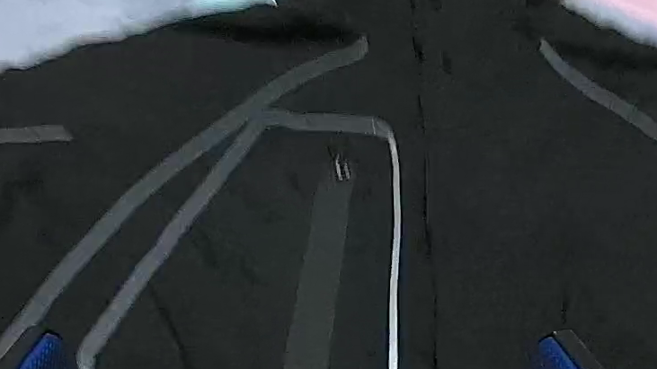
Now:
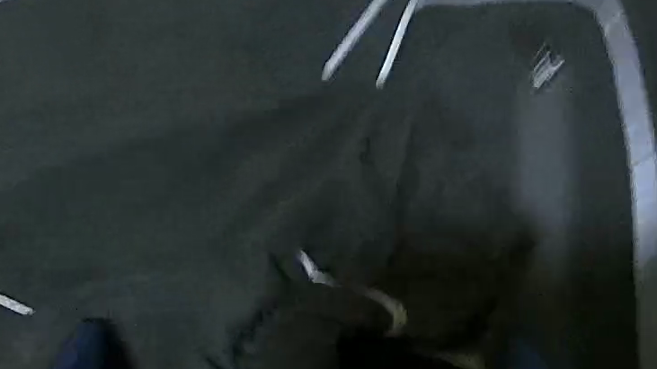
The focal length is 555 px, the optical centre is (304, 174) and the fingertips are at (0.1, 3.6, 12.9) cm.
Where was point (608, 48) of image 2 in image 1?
[393, 166]
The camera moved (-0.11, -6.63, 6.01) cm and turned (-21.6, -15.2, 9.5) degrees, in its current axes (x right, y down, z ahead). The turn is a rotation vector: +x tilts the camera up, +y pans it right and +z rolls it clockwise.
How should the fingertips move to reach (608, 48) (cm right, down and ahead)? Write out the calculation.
In image 1: (393, 166)
Lens distortion: too large to triangulate
Estimated depth ≈ 15.0 cm
Right of the camera ≈ 9.4 cm
Down from the camera ≈ -3.9 cm
From the fingertips = (right, down, depth) - fingertips = (9.4, -3.9, 15.0) - (0.1, 3.6, 12.9) = (9.3, -7.5, 2.1) cm
Between the fingers? no
